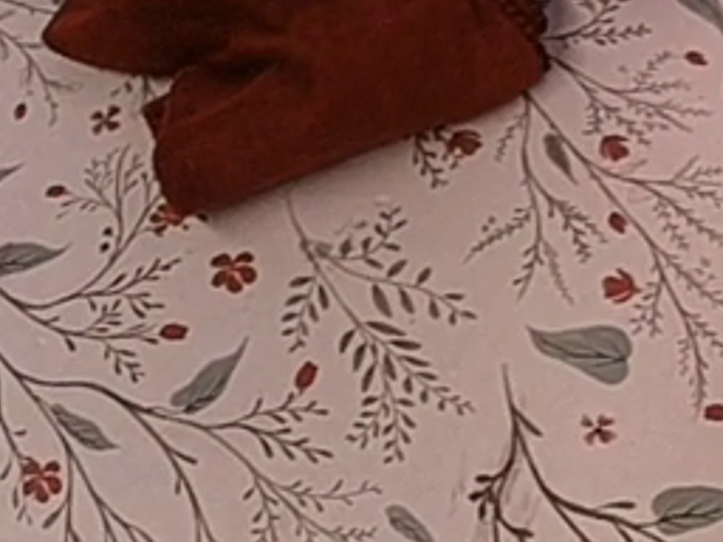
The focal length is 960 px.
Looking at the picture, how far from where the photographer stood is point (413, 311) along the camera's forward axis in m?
0.310

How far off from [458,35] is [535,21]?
1.44 inches

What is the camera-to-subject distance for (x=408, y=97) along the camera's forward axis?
0.318 metres

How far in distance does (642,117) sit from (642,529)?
5.89 inches

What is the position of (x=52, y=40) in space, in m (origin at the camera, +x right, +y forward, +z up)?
(-0.127, 0.373, 0.094)

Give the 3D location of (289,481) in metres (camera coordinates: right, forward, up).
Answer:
(-0.022, 0.288, -0.064)

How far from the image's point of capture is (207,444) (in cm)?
29.7

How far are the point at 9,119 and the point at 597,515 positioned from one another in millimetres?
275

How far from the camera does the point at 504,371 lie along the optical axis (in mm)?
296

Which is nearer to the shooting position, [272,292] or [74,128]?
[272,292]

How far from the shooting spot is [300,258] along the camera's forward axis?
32.6 centimetres

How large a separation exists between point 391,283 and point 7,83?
196 mm

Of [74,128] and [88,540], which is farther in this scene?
[74,128]

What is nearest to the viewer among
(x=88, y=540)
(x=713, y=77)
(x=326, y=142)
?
(x=88, y=540)

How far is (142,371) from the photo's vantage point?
313mm

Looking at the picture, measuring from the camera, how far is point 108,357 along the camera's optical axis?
1.041ft

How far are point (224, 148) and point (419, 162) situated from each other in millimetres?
71

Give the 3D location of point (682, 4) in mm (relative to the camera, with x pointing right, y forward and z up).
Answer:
(128, 360, 106)

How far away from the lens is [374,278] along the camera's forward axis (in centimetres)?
31.8

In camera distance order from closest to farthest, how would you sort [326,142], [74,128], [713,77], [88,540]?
1. [88,540]
2. [326,142]
3. [713,77]
4. [74,128]

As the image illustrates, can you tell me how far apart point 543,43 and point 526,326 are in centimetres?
12.0

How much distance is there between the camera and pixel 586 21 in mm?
361
